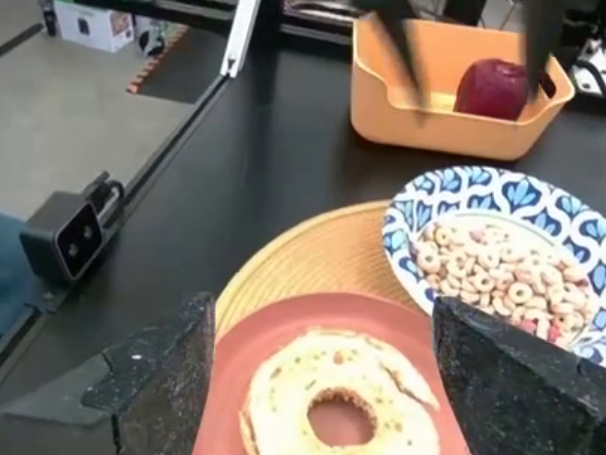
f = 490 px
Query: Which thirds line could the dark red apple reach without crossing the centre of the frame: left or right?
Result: right
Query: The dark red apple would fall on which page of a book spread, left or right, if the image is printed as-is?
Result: right
